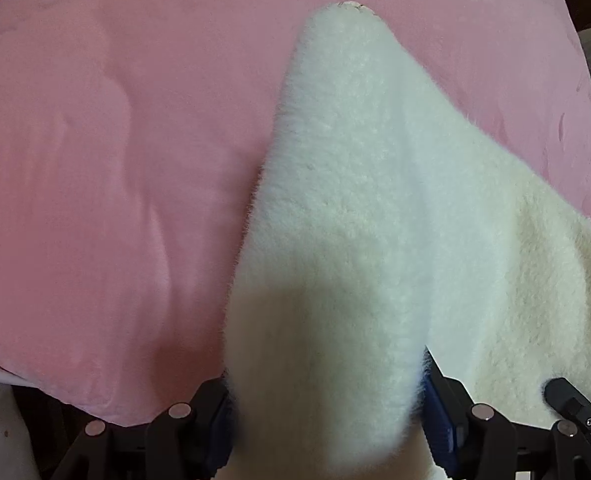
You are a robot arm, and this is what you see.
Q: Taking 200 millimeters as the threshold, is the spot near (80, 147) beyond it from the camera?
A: Yes.
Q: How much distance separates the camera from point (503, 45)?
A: 390 millimeters.
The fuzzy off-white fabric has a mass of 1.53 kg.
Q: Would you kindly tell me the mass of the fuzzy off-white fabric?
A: The fuzzy off-white fabric has a mass of 1.53 kg.
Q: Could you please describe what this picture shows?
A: A black gripper at the bottom of the view is at a soft, fuzzy, off-white piece of fabric, with a smooth pink cloth surface behind it.
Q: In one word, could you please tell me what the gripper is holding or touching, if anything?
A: Fabric
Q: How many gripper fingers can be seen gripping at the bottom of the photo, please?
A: Two fingers
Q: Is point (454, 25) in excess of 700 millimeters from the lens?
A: No.
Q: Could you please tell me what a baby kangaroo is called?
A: A joey
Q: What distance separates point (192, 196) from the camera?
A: 278 millimeters.
